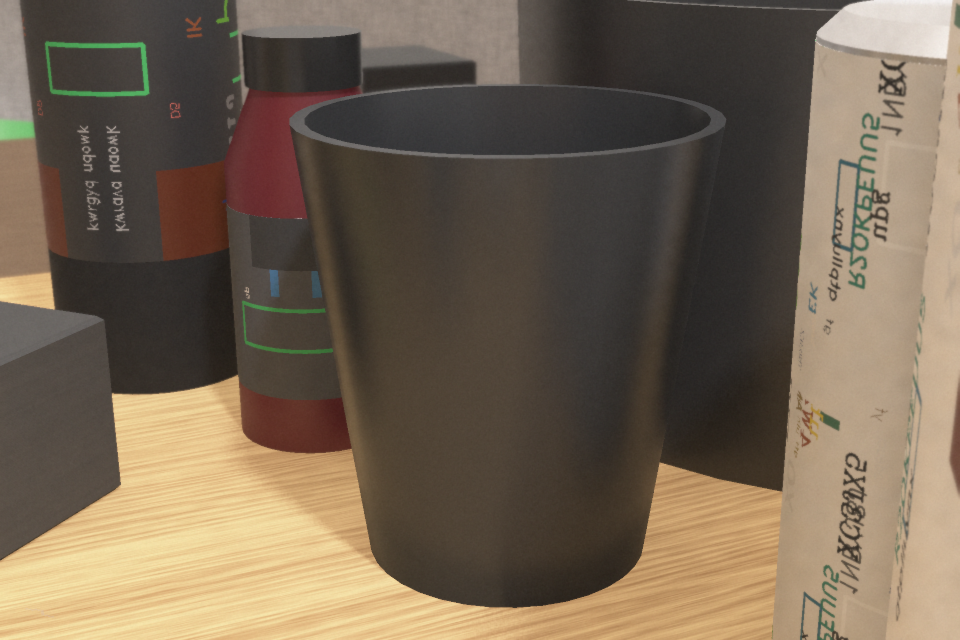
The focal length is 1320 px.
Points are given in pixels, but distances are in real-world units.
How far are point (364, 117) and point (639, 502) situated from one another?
10.4cm

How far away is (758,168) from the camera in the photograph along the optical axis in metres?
0.299

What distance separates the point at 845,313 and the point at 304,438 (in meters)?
0.175

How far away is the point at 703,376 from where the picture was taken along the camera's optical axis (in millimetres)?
323

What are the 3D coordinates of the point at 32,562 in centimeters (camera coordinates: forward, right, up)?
(29.0, -9.8, -5.3)

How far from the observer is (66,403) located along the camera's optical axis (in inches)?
11.92

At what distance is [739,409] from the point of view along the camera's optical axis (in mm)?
320

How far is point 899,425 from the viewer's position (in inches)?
7.89

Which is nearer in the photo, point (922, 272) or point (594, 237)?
point (922, 272)

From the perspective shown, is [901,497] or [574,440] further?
[574,440]

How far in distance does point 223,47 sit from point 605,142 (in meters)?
0.127

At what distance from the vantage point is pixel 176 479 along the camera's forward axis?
330 millimetres

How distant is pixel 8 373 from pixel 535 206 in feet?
0.417

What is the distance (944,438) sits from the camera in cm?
15.6

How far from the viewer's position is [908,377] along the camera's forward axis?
197mm

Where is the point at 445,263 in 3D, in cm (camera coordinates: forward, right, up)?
(23.9, -0.6, 1.0)

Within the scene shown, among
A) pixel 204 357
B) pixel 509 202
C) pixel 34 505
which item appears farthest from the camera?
pixel 204 357
